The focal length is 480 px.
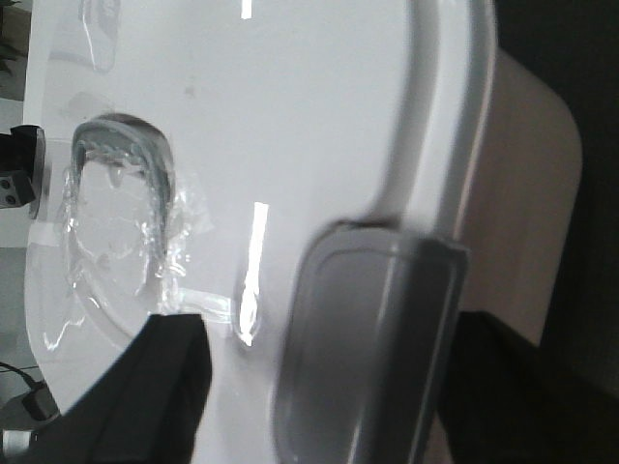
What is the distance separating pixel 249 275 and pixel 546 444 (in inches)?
3.08

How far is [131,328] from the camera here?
0.629 ft

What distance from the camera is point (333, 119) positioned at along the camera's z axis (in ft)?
0.35

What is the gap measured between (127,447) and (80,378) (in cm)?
17.9

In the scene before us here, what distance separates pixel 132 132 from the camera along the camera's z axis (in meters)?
0.18

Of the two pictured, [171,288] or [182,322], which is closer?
[182,322]

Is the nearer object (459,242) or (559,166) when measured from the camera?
(459,242)

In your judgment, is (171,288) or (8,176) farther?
(8,176)

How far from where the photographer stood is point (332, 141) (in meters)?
0.11

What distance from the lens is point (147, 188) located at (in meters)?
0.17

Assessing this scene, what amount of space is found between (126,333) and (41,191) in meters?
0.15

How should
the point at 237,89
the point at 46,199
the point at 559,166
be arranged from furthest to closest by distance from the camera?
the point at 46,199, the point at 559,166, the point at 237,89

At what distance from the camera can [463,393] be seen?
89mm

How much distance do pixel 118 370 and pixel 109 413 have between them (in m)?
0.01

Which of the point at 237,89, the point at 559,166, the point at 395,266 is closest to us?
the point at 395,266

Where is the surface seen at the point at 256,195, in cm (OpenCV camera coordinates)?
(-1.4, -0.6, 12.6)

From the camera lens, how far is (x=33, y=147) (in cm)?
31.9

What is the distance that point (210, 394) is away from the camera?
14.1 cm

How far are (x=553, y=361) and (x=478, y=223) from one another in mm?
54

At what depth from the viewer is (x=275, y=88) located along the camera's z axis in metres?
0.12

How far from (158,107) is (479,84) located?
0.12 m

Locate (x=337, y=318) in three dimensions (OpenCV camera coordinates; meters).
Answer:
(0.005, 0.021, 0.100)

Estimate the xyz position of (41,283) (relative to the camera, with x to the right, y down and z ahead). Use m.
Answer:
(-0.163, 0.040, 0.290)
